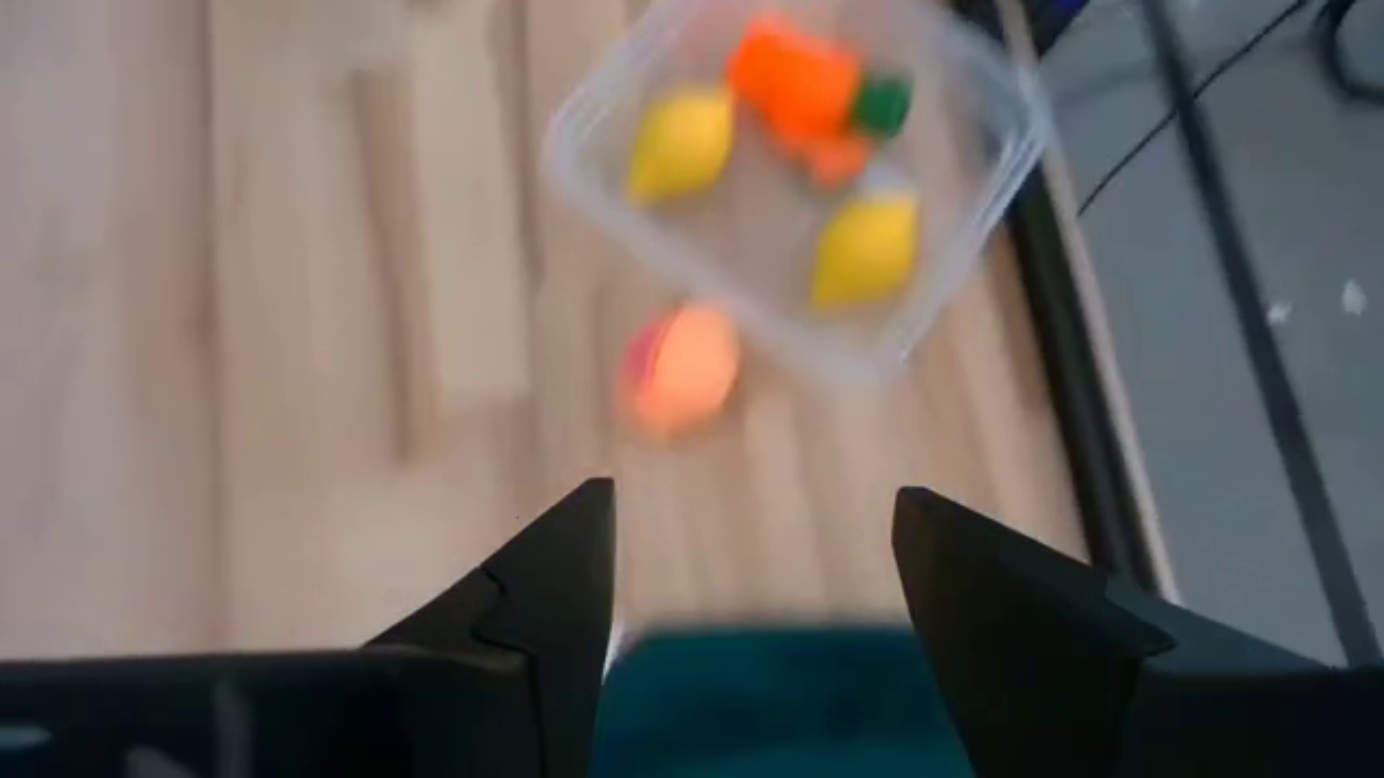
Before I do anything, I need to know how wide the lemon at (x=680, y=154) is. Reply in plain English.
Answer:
Something like 4.4 cm.
